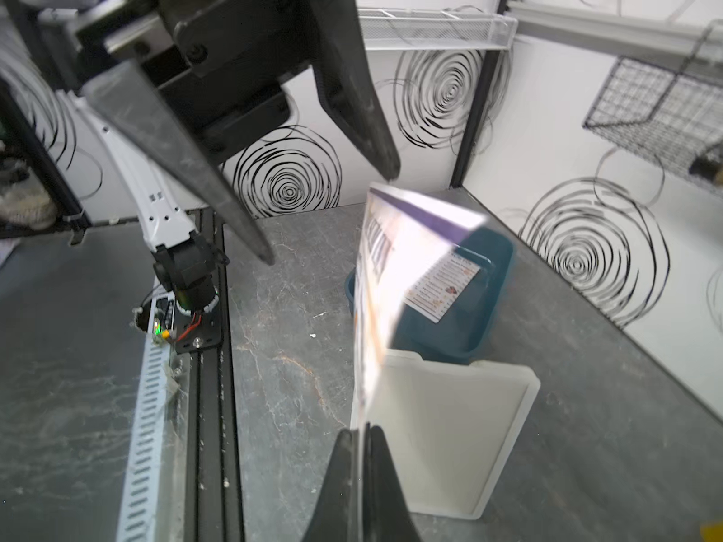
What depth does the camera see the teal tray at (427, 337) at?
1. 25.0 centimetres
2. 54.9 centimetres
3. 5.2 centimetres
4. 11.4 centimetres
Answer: 2. 54.9 centimetres
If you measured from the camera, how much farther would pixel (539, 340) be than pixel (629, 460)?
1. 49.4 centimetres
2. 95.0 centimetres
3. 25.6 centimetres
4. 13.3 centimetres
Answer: 4. 13.3 centimetres
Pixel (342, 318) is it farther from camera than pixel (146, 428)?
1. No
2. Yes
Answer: 2. Yes
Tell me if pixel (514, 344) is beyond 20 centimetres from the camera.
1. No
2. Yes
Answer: 2. Yes
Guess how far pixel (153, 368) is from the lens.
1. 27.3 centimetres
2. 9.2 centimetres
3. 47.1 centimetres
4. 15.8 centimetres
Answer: 3. 47.1 centimetres
